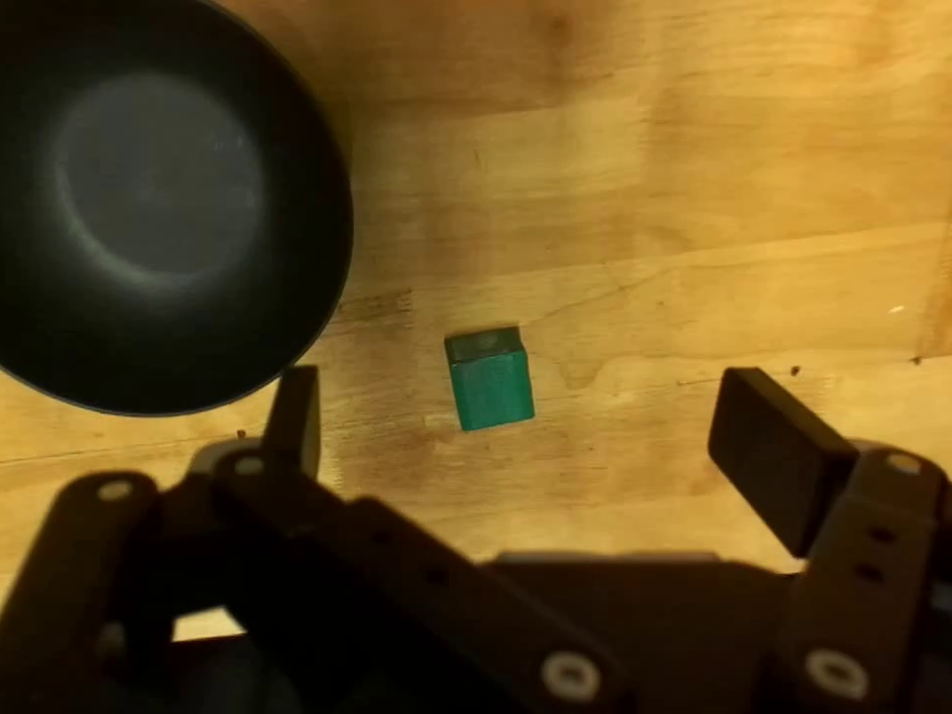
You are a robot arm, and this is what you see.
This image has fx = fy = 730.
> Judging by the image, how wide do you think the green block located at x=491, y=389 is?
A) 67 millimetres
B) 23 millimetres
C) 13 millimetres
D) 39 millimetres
D
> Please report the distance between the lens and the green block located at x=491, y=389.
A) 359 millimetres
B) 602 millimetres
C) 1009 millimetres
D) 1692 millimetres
A
